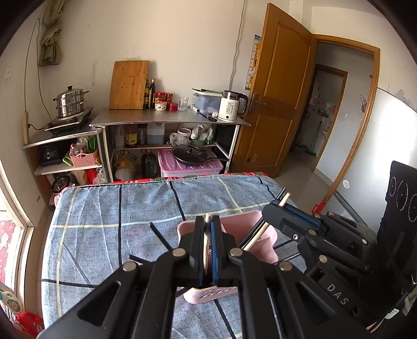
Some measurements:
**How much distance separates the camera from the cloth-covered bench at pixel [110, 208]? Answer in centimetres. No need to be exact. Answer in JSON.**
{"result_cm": 37}

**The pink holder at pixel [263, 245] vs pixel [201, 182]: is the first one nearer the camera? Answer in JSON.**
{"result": true}

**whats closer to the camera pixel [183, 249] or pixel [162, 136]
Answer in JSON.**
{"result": "pixel [183, 249]"}

